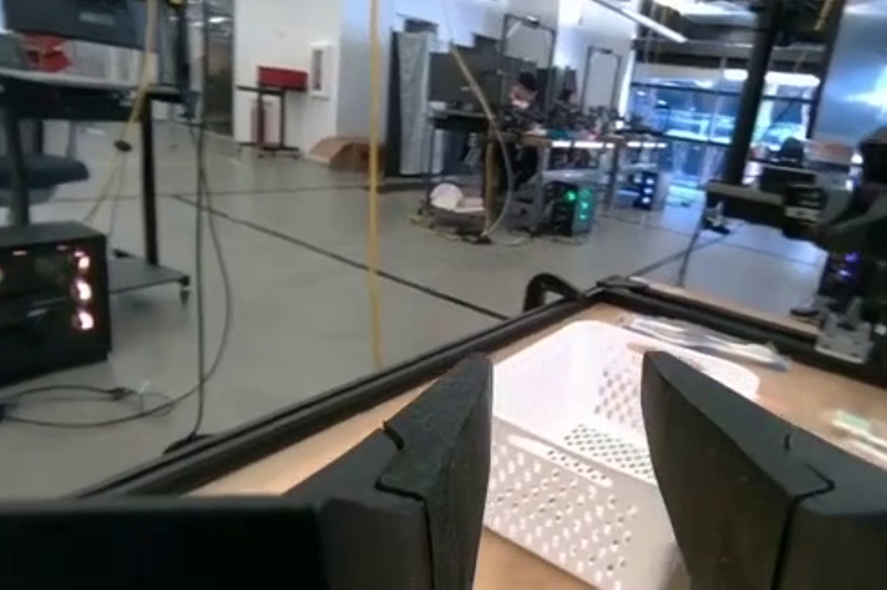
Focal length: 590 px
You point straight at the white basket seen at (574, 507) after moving 31 mm right and 219 mm down.
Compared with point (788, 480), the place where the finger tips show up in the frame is higher.
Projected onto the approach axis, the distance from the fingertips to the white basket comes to 207 mm.
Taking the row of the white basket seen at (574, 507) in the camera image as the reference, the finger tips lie above it.
